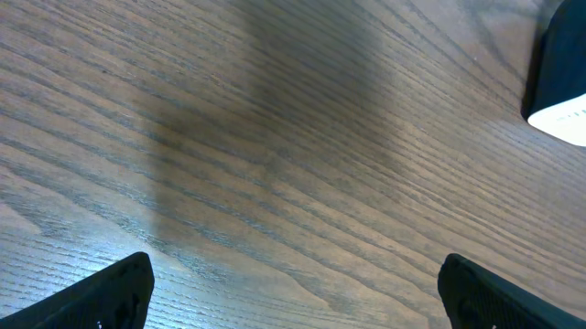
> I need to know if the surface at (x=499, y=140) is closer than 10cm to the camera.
no
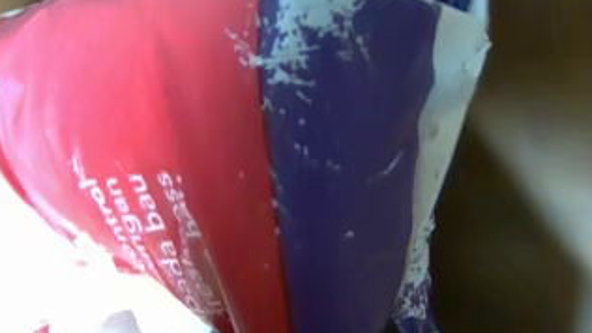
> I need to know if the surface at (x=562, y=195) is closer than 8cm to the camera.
no
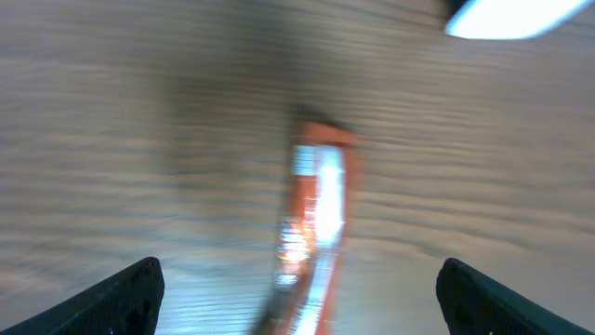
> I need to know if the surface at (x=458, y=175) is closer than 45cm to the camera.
yes
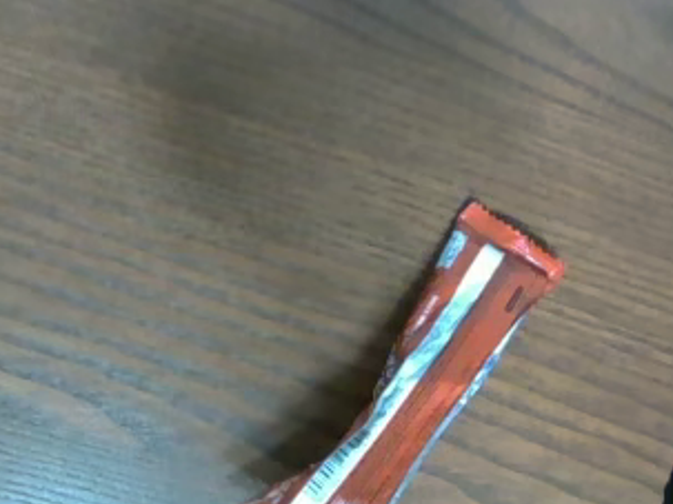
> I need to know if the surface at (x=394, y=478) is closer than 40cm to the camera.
yes
